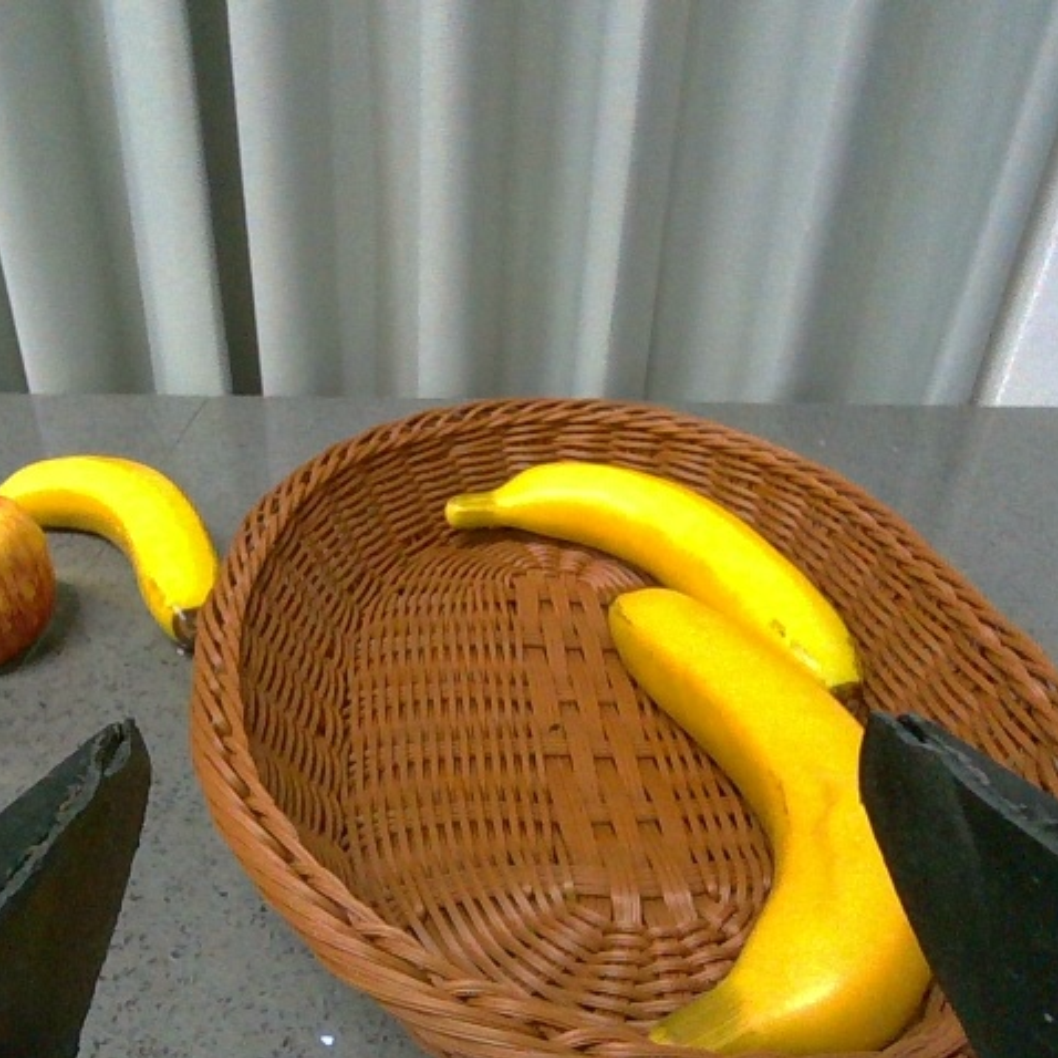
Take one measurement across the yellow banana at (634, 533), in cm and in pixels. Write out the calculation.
Actual span ≈ 15.7 cm
Endpoints: (509, 480), (841, 622)
Apparent span = √((841 − 509)² + (622 − 480)²) = 361 px
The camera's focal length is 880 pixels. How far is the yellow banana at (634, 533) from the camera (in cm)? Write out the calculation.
Distance = focal length × actual span / apparent span = 880 × 15.7 / 361 = 38.3 cm
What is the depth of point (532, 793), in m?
0.291
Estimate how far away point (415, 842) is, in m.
0.274
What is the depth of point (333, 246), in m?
0.624
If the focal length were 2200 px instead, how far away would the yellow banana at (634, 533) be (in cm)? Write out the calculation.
Distance = focal length × actual span / apparent span = 2200 × 15.7 / 361 = 95.7 cm
